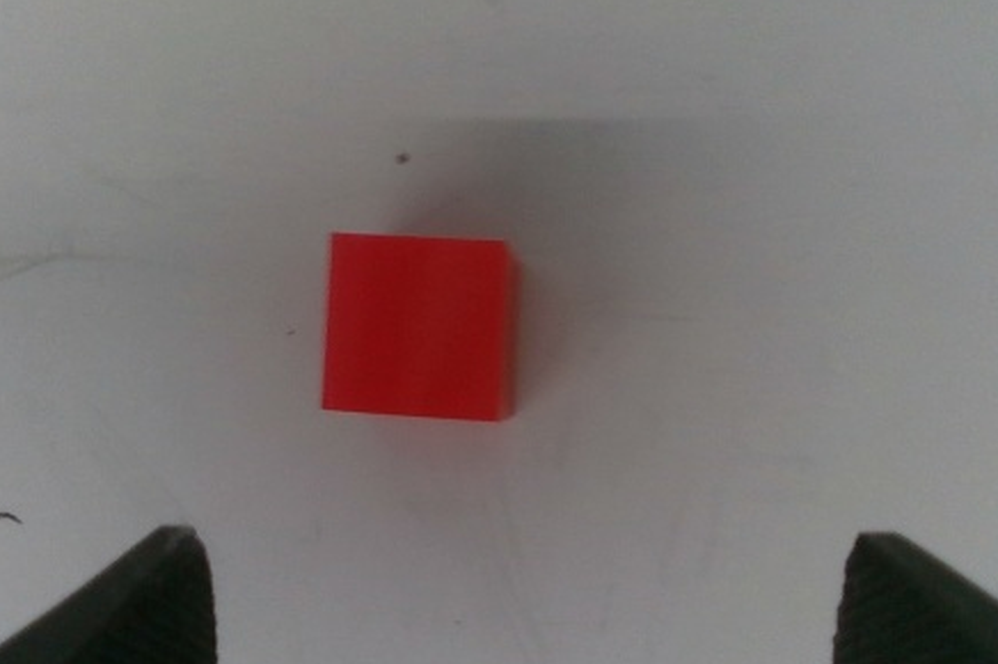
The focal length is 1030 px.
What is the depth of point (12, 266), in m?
0.347
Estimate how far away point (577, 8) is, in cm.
32.9
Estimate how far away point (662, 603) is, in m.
0.319
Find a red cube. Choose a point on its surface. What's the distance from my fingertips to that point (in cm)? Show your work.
Where the fingertips would meet: at (525, 604), depth ≈ 11.9 cm
Red cube: at (417, 330), depth ≈ 28.4 cm
Ahead = object depth - fingertip depth = 28.4 - 11.9 = 16.5 cm
Right of the fingertips ≈ -2.0 cm
Down from the fingertips ≈ -3.1 cm
Straight-line distance = √(ahead² + right² + down²) = √(16.5² + (-2.0)² + (-3.1)²) = 16.9 cm
